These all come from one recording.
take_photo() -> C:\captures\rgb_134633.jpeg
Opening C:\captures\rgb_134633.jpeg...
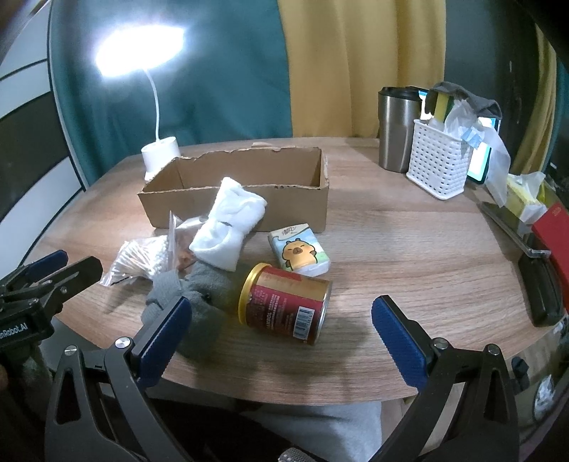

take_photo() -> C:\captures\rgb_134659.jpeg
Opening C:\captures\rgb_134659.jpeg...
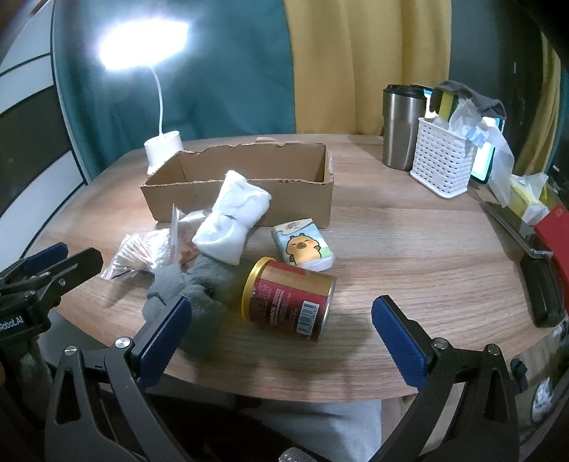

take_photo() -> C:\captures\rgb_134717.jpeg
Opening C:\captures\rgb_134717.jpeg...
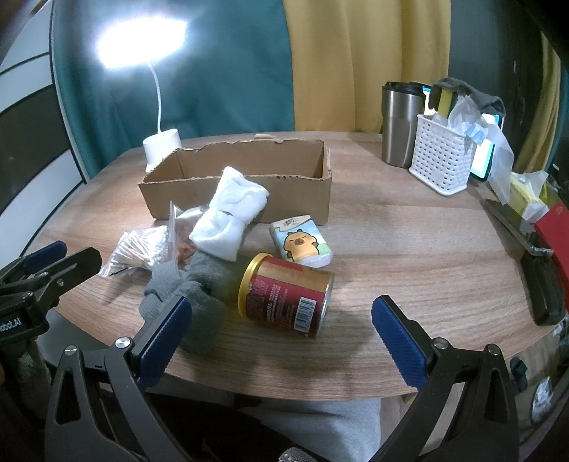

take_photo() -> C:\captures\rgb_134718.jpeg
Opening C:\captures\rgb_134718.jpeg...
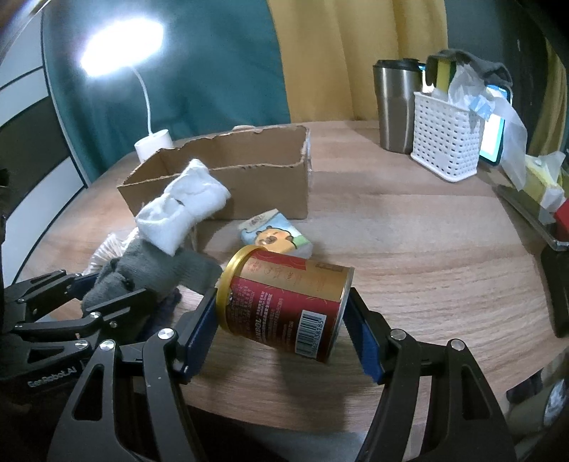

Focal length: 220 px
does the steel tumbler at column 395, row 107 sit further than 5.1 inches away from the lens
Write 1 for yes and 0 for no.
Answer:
1
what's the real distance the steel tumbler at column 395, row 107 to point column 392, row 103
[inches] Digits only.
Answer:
0.3
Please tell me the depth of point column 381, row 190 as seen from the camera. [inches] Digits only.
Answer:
9.9
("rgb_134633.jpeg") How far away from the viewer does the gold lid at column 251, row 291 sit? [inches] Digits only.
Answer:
6.0
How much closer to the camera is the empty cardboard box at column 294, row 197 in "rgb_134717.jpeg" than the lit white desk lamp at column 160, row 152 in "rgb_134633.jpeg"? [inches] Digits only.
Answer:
7.2
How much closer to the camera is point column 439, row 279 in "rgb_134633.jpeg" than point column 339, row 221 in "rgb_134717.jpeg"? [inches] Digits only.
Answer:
2.9
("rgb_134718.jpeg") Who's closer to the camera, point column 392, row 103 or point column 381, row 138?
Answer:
point column 392, row 103
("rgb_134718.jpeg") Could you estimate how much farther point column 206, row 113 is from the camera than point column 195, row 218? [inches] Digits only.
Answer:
13.4
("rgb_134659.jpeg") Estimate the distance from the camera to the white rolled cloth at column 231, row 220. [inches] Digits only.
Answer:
7.7
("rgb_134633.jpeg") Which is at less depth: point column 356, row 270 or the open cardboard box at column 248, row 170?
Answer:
point column 356, row 270
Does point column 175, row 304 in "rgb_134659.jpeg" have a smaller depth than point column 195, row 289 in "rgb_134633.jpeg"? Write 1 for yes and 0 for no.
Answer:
1
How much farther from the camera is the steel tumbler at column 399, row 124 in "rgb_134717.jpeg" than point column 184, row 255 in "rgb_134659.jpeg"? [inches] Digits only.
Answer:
2.8
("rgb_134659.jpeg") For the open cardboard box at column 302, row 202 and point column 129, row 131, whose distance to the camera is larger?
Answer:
point column 129, row 131
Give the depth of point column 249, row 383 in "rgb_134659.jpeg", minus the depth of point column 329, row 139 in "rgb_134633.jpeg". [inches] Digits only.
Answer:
-15.6
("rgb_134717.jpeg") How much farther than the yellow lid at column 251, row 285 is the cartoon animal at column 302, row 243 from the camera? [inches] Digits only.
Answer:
2.4
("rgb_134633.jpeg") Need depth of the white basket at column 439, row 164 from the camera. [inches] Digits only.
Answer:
10.7
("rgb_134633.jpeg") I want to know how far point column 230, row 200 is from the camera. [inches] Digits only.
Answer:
8.1
